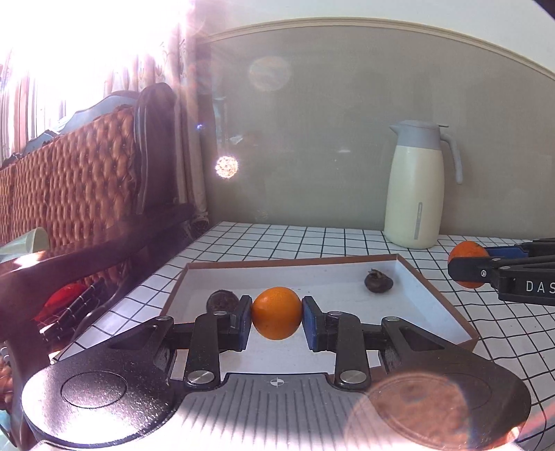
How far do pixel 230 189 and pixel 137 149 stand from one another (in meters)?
0.283

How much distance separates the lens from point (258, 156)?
66.7 cm

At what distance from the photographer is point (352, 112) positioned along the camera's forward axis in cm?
57.2

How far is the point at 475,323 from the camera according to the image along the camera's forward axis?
27.1 cm

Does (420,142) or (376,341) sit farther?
(420,142)

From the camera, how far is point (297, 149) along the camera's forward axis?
638 millimetres

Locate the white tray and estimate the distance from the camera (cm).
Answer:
(447, 308), 25.6 cm

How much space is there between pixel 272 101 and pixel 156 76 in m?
0.354

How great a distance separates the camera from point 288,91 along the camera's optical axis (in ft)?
1.932

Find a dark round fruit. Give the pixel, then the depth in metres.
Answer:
(377, 282), 0.361 metres

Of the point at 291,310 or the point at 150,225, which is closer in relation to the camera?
the point at 291,310

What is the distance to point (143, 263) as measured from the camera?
556mm

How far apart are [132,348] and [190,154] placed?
671 millimetres

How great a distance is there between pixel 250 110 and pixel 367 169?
34.1cm

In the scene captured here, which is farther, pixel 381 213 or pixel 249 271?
pixel 381 213

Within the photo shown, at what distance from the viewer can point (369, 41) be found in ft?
1.602

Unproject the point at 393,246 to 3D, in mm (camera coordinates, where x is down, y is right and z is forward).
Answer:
(14, 253, 530)

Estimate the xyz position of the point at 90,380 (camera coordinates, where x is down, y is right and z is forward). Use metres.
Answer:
(0.038, -0.050, 0.049)

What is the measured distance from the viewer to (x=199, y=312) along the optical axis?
0.333m
